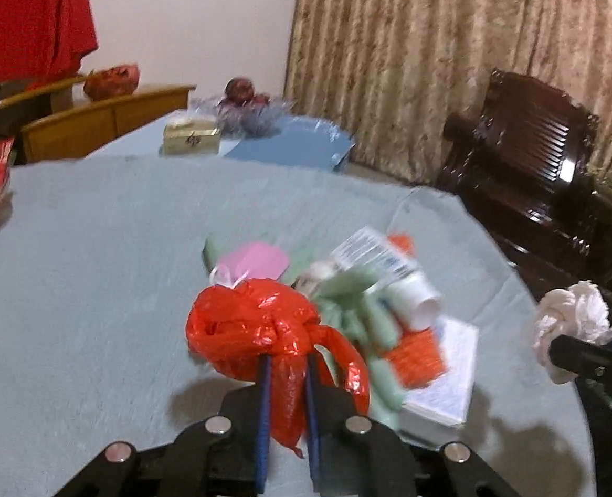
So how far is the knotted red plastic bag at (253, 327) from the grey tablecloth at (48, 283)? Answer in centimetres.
The distance is about 29 centimetres.
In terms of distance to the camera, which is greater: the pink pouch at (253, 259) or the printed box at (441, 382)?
The pink pouch sits farther back.
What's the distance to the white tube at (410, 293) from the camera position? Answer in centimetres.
It's about 20 centimetres away.
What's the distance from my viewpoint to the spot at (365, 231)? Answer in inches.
It's roughly 12 inches from the lens.
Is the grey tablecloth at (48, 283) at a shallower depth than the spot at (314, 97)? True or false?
True.
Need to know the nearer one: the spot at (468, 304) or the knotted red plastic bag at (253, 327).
The knotted red plastic bag at (253, 327) is in front.
